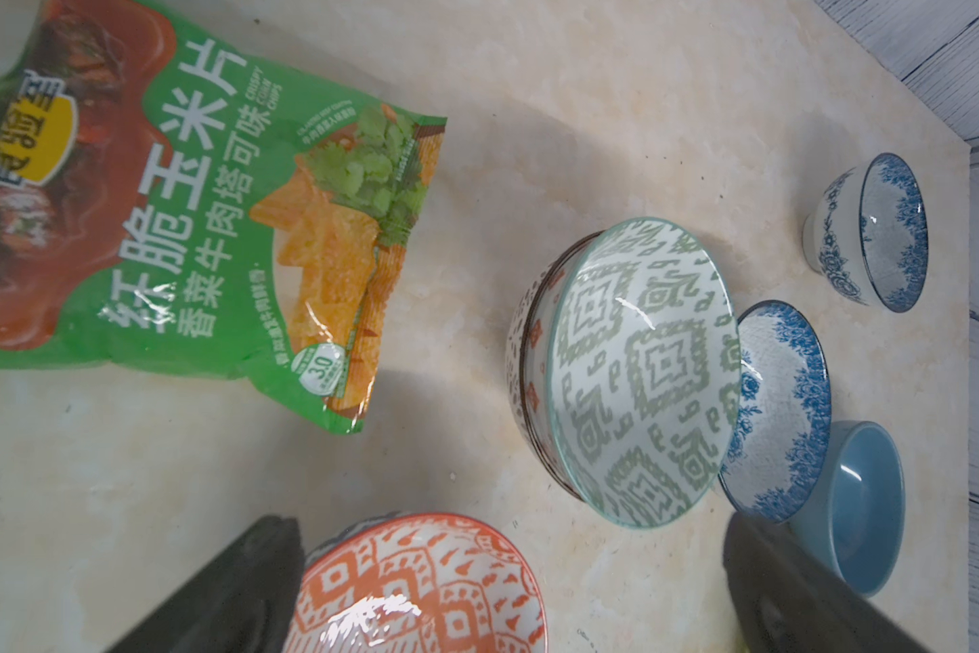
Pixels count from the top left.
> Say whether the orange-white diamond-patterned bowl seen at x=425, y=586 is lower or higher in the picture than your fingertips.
The orange-white diamond-patterned bowl seen at x=425, y=586 is lower in the picture.
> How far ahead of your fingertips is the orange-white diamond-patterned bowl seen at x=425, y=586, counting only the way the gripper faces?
54mm more.
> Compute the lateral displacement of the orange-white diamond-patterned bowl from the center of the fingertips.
Should be 30mm left.
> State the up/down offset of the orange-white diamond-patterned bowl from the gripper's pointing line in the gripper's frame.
About 115mm down.
